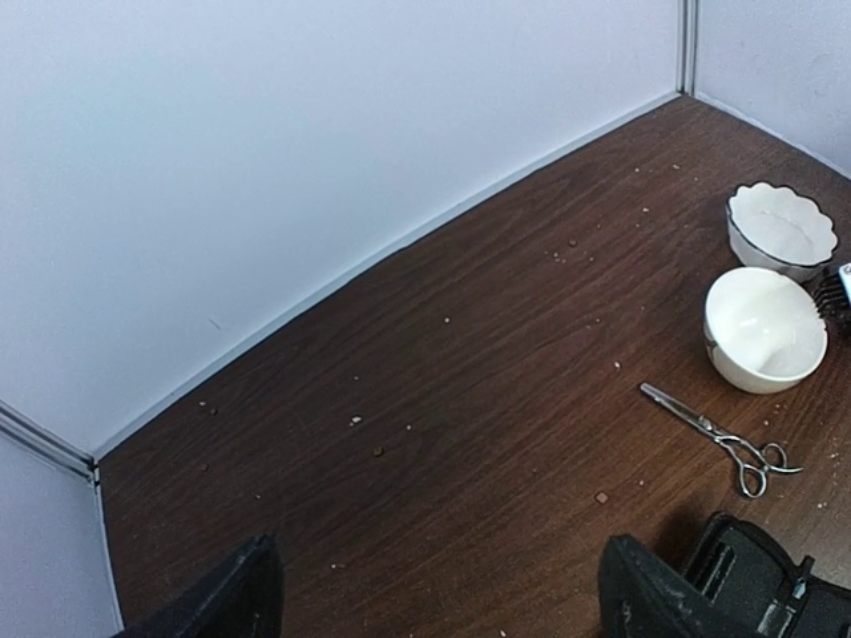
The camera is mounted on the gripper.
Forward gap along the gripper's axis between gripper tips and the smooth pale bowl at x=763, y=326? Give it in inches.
10.2

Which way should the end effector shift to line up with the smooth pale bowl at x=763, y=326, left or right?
right

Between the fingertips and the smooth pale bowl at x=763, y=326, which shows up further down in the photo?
the fingertips

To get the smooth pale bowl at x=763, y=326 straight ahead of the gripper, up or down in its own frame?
down

